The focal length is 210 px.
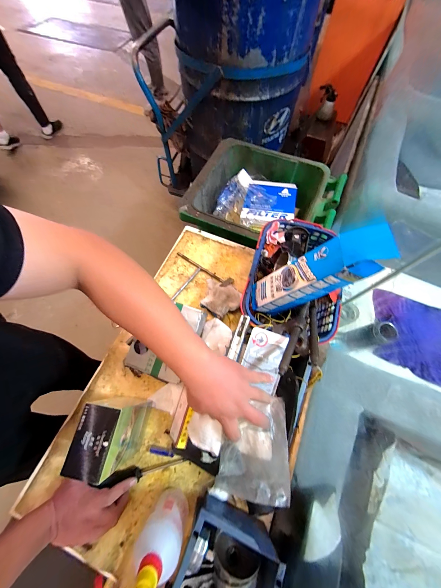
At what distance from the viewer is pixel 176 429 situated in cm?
45.8

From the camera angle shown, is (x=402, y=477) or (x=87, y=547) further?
(x=402, y=477)

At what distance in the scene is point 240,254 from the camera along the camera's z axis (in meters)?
0.693

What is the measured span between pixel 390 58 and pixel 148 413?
2275 mm

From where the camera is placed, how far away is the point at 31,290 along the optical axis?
241mm

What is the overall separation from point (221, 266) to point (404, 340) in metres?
0.887

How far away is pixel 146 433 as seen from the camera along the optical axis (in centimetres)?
48.9

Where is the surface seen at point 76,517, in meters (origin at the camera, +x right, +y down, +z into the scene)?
(-0.261, 0.405, 0.380)

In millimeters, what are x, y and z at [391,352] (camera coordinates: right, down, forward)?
(732, 250, 897)

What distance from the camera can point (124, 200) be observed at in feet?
6.308

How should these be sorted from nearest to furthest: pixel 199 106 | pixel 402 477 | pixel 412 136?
pixel 402 477, pixel 199 106, pixel 412 136

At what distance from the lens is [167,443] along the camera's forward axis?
0.484 meters

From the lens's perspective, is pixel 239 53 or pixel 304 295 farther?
pixel 239 53

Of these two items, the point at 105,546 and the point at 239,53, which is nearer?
the point at 105,546

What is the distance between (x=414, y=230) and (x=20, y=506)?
140.2 centimetres

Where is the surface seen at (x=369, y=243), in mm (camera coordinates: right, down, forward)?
(232, -78, 327)

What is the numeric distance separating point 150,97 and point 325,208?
3.938 feet

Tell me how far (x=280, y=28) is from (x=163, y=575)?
1453mm

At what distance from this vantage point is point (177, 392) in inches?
20.23

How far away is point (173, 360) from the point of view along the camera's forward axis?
1.032 ft

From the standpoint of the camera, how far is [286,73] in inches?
34.55

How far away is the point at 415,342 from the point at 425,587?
0.777m

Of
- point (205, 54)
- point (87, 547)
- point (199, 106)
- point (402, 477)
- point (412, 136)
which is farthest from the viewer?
point (412, 136)
